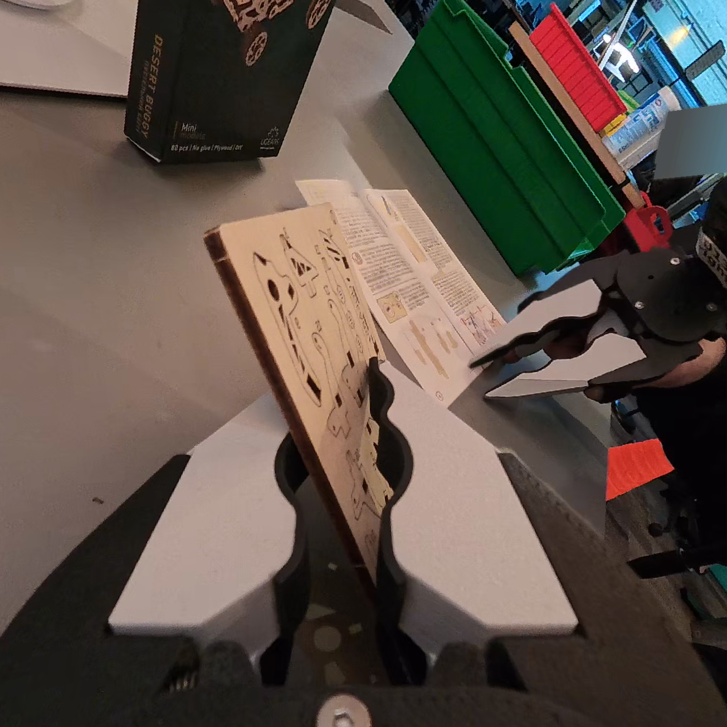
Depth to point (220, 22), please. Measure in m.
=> approximately 0.195m
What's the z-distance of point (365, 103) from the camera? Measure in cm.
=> approximately 48.2cm
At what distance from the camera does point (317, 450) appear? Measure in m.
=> approximately 0.098m
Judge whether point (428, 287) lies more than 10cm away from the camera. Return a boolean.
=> true
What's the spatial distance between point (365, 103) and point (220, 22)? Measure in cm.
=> approximately 31.7cm
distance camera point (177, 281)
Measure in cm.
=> approximately 19.1cm
